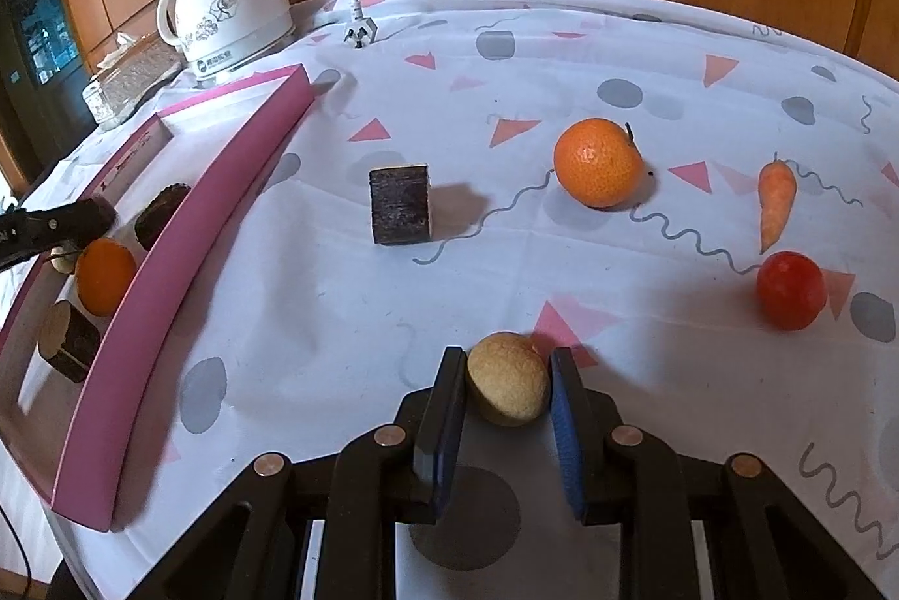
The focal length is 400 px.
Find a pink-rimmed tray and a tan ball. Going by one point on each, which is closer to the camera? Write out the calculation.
Pink-rimmed tray: at (209, 139), depth: about 23.9 cm
Tan ball: at (509, 381), depth: about 10.5 cm
Comparison: 10.5 < 23.9
Answer: tan ball
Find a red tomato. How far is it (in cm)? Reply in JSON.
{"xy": [792, 292], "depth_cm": 11.6}
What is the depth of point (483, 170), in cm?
19.3
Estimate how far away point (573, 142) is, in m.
0.158
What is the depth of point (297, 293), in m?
0.141
